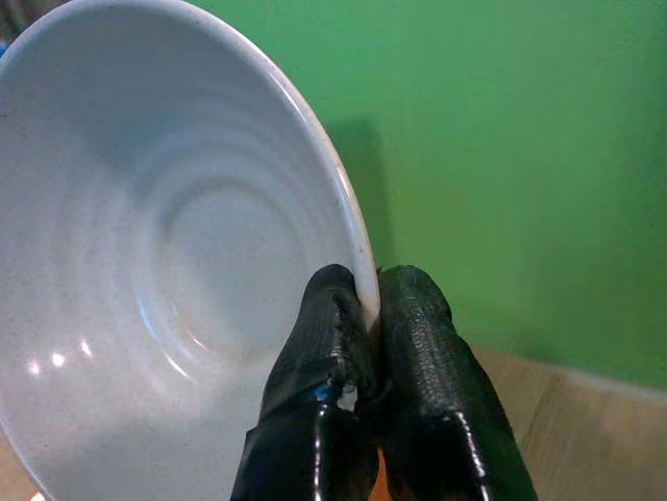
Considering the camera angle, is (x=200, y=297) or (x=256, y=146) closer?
(x=256, y=146)

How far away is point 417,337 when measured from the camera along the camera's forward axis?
0.067 meters

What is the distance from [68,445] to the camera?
15.8 centimetres

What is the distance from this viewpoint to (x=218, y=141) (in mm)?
132

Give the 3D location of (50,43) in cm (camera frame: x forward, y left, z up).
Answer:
(11.3, 7.6, 5.4)

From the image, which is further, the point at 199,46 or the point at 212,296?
the point at 212,296

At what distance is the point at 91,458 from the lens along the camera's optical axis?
0.514 feet

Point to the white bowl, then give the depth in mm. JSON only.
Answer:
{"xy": [176, 260], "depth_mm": 159}

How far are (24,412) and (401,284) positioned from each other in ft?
0.527

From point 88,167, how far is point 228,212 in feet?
0.182

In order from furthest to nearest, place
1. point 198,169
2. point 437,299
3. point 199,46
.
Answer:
1. point 198,169
2. point 199,46
3. point 437,299

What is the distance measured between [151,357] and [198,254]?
0.048m

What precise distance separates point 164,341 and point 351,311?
0.387ft

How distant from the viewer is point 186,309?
0.531 feet

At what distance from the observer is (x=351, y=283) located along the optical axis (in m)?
0.082

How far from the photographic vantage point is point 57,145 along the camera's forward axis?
14.3 centimetres

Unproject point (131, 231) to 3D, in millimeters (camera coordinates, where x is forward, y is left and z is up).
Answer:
(161, 77, 6)

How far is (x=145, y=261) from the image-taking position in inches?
6.43
